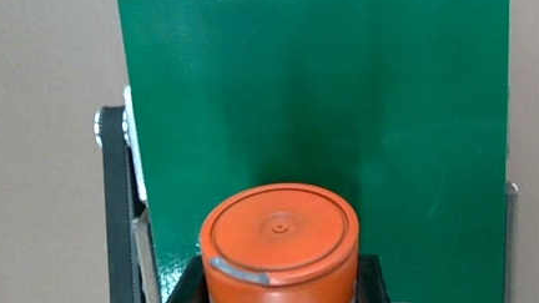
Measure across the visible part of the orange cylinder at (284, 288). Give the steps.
Real size: about 4.1 cm
Endpoints: (207, 288), (356, 288)
Apparent size = 356 - 207 = 149 px
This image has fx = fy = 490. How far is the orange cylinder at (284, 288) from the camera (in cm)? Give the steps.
Depth = focal length * real size / apparent size = 490 * 4.1 / 149 = 13.5 cm
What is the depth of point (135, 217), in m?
0.214
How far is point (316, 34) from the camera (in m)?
0.183
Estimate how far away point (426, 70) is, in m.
0.188
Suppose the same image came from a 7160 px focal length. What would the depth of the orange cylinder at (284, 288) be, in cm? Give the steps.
Depth = focal length * real size / apparent size = 7160 * 4.1 / 149 = 197.0 cm
